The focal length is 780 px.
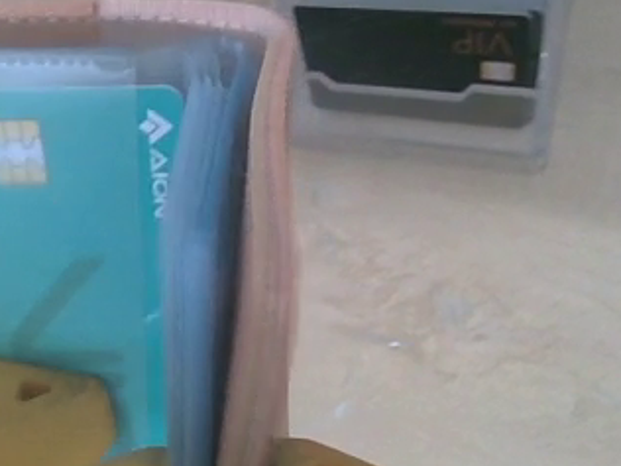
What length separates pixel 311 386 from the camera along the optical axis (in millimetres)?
326

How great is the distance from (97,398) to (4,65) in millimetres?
60

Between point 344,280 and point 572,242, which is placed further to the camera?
point 344,280

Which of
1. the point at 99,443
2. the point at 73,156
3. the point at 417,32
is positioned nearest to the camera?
the point at 73,156

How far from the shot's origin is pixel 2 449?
12.2cm

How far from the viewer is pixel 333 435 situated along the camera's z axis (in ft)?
1.052

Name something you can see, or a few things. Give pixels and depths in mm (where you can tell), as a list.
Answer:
- clear tiered stand (431, 0)
- teal credit card (12, 244): 123 mm

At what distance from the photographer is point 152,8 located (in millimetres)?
118

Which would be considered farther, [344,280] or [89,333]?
[344,280]

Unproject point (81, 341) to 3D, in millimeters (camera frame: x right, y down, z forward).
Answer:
(-40, 19, 132)

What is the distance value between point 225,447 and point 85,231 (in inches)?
2.35

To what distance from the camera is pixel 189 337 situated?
7.3 cm

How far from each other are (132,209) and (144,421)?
0.143ft

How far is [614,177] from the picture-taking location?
302 millimetres

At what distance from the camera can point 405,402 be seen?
31.4 cm

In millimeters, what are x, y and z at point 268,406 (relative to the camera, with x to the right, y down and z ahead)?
(-4, 16, 72)

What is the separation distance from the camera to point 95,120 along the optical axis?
0.112 metres

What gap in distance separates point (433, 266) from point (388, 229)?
0.93 inches
